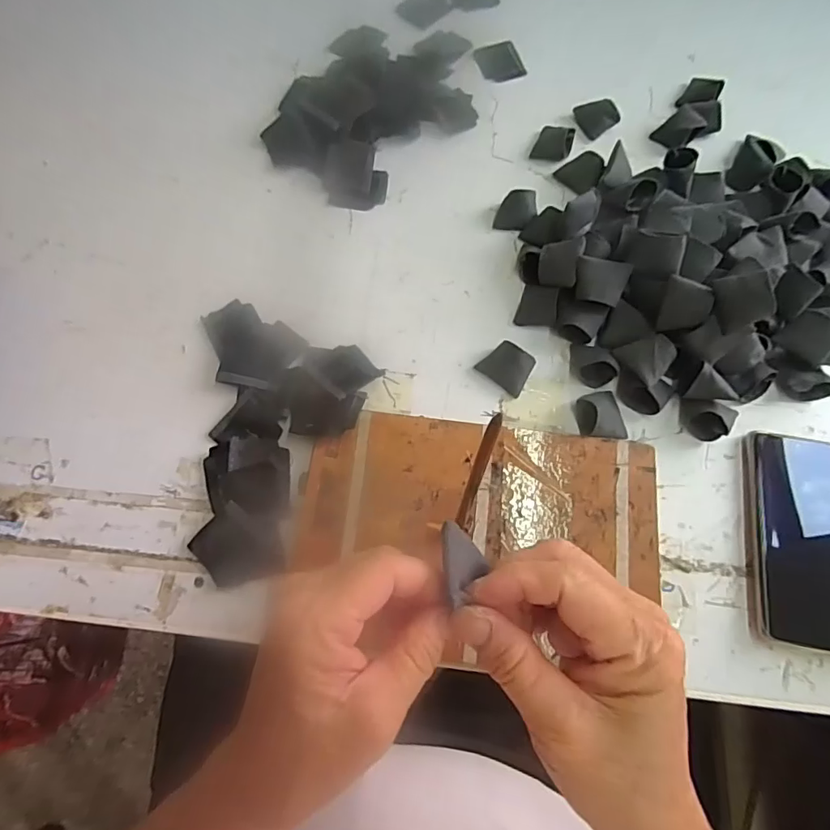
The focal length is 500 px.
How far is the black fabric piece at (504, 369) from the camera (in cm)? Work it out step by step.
Opposite edges: (478, 361), (521, 393)
Real span ~ 4.6 cm
Span in pixels = sqrt((521 - 478)**2 + (393 - 361)**2) = 54 px
Depth = focal length * real span / span in pixels = 500 * 4.6 / 54 = 42.6 cm
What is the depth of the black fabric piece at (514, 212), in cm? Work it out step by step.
Opposite edges: (495, 212), (537, 212)
Real span ~ 4.0 cm
Span in pixels = 537 - 495 = 42 px
Depth = focal length * real span / span in pixels = 500 * 4.0 / 42 = 47.6 cm
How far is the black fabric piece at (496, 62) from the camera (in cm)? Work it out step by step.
Opposite edges: (479, 69), (519, 56)
Real span ~ 4.9 cm
Span in pixels = sqrt((519 - 479)**2 + (69 - 56)**2) = 42 px
Depth = focal length * real span / span in pixels = 500 * 4.9 / 42 = 58.3 cm
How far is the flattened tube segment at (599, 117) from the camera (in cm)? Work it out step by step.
Opposite edges: (578, 128), (615, 104)
Real span ~ 4.6 cm
Span in pixels = sqrt((615 - 578)**2 + (128 - 104)**2) = 44 px
Depth = focal length * real span / span in pixels = 500 * 4.6 / 44 = 52.3 cm
